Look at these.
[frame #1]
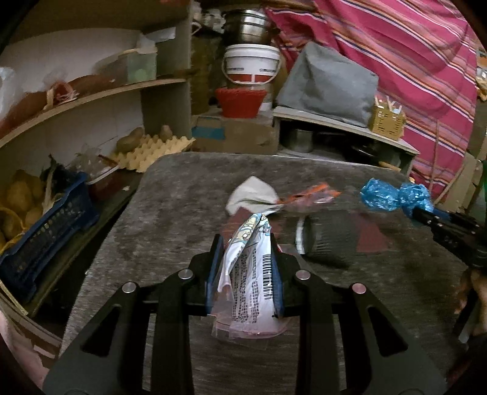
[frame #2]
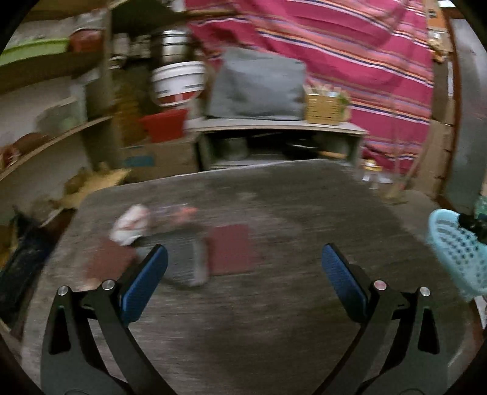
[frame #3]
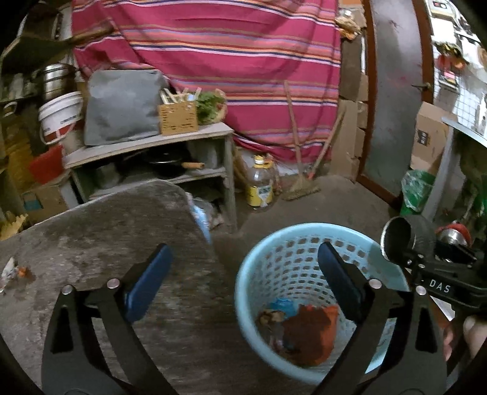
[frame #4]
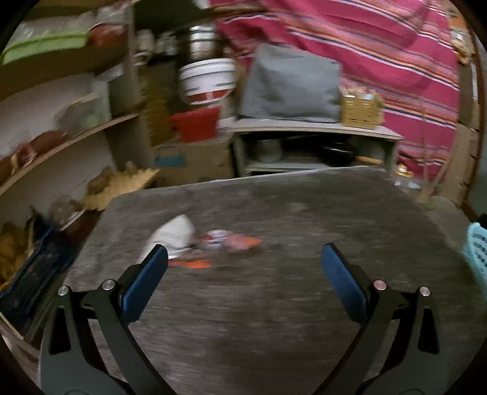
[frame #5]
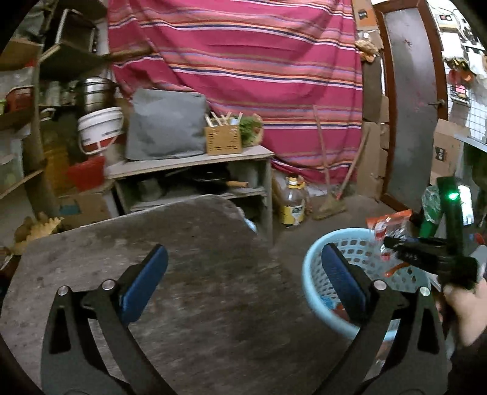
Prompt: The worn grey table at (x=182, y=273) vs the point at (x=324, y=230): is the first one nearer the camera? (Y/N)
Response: Y.

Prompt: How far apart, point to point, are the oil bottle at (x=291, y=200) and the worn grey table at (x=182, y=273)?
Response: Somewhere around 950 mm.

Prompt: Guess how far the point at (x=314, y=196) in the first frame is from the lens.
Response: Depth: 253 mm.

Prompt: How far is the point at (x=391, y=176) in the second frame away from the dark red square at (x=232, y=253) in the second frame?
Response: Roughly 1517 mm.

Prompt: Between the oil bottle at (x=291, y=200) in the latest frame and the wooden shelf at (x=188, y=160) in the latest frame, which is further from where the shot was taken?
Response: The farther one is the oil bottle.

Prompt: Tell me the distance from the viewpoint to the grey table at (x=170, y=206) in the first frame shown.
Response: The camera is 294 mm from the grey table at (x=170, y=206) in the first frame shown.

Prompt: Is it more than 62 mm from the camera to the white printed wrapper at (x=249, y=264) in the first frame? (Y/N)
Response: Y.

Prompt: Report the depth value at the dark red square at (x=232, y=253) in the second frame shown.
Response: 251 mm or so.

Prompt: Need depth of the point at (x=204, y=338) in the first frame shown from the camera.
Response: About 138 mm.

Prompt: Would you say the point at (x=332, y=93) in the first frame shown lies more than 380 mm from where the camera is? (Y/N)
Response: Y.

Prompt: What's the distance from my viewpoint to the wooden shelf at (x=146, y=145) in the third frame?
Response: The camera is 638 mm from the wooden shelf at (x=146, y=145) in the third frame.

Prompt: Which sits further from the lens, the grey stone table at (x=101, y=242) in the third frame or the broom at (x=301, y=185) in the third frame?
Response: The broom, by depth.

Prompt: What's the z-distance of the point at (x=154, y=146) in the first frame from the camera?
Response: Around 671 mm.

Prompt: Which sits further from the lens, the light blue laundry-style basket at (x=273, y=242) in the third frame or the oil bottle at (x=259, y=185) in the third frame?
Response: The oil bottle is farther.

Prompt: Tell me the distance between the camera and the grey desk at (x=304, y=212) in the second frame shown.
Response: Maybe 316 mm.

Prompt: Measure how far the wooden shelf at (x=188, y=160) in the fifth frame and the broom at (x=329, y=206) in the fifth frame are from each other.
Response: About 1045 mm, straight-line.

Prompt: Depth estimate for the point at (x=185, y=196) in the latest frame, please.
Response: The point at (x=185, y=196) in the latest frame sits about 926 mm away.

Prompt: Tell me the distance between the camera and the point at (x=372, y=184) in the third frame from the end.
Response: Maybe 1299 mm.

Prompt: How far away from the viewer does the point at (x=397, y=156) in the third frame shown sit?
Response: It's roughly 1020 mm from the lens.

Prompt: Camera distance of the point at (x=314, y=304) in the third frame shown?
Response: About 351 mm from the camera.

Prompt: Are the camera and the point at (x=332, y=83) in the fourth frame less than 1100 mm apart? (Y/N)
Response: Y.

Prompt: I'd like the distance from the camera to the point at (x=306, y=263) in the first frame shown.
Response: Close to 219 mm.

